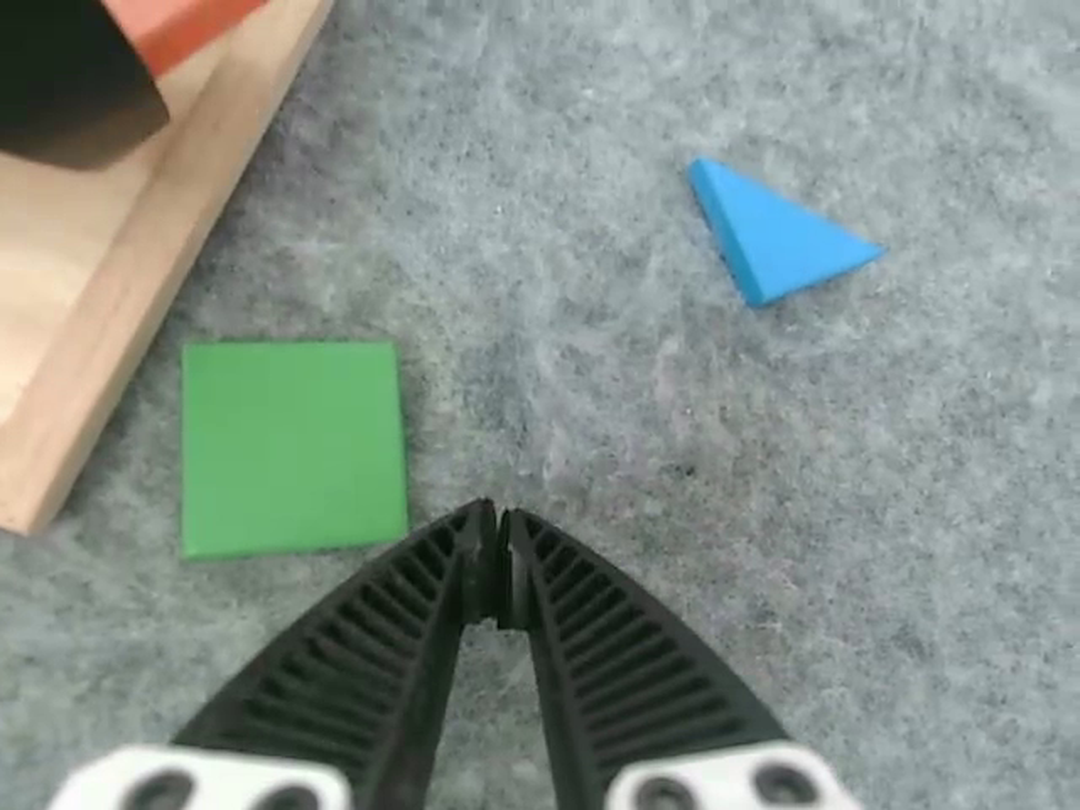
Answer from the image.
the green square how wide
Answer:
Approx. 37 mm
